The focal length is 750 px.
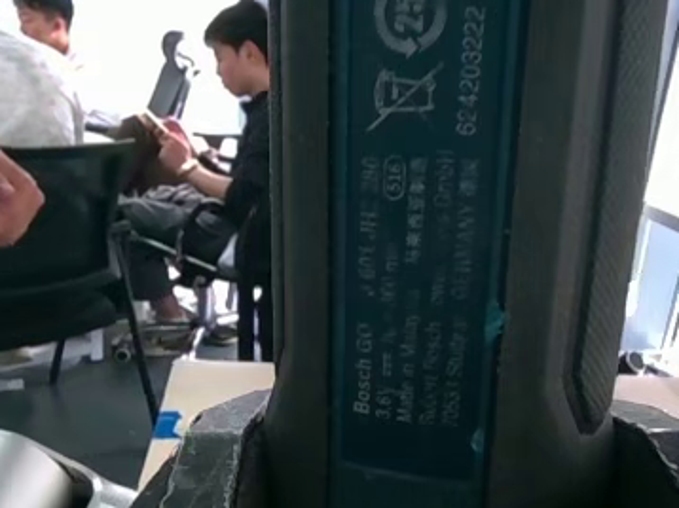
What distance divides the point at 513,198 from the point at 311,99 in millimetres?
19

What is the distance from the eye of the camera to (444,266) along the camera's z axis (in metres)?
0.06

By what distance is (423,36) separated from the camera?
0.198ft

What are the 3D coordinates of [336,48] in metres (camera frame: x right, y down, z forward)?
(0.000, -0.016, 0.063)

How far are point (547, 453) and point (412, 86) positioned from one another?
0.03 meters

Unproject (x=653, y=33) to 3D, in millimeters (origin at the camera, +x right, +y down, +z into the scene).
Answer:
(26, -18, 62)

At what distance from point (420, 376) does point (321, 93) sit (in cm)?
2.5

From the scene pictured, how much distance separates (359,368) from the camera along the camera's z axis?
0.07 metres

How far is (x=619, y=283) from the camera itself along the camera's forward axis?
0.07 m

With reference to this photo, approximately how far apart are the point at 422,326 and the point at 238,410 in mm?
28

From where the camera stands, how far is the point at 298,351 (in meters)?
0.07

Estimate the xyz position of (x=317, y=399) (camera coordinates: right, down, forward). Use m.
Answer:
(-0.002, 0.013, 0.069)

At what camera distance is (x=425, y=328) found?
6.4 centimetres

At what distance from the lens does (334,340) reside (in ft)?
0.22

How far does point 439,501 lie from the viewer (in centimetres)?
6.7

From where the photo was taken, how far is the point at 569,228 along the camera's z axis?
0.201 feet

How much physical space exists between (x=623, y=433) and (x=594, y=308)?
19mm

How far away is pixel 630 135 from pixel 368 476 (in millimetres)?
38
